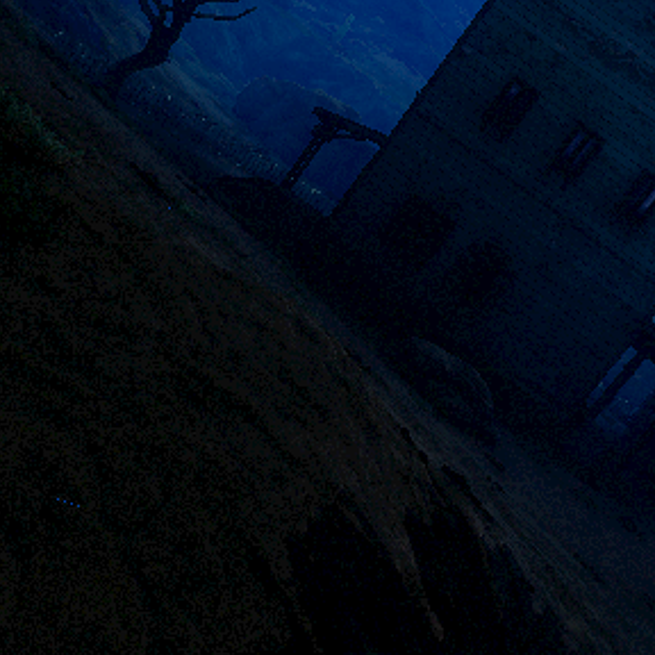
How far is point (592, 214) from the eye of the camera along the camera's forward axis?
18262 millimetres

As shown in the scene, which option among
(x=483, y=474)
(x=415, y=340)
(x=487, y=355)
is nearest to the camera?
(x=483, y=474)

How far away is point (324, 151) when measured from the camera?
45165 mm

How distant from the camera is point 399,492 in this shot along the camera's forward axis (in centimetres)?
389

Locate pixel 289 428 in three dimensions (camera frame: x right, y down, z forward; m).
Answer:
(-0.15, 0.38, 2.96)

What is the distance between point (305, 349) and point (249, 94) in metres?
49.0

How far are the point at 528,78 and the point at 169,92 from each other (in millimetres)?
21923

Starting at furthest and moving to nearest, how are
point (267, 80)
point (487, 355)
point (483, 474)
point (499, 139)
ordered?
point (267, 80) → point (487, 355) → point (499, 139) → point (483, 474)

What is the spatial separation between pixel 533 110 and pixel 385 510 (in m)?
16.4

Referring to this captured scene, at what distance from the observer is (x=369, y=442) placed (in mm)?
3899

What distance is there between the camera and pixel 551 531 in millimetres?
13481

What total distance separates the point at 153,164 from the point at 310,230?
10061 mm

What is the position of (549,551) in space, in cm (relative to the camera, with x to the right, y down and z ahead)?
(335, 331, 1172)

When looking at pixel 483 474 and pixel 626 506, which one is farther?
pixel 626 506

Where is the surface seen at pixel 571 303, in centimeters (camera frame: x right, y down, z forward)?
(622, -72, 1881)

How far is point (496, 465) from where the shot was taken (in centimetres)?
1483

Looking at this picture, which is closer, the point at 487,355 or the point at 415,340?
the point at 415,340

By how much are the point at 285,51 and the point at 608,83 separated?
62940 mm

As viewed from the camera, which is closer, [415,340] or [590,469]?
[415,340]

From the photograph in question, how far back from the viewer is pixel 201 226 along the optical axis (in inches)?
400

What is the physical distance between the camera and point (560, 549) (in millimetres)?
12702

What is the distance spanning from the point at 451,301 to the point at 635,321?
463 cm

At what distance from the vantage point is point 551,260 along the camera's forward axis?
18611mm
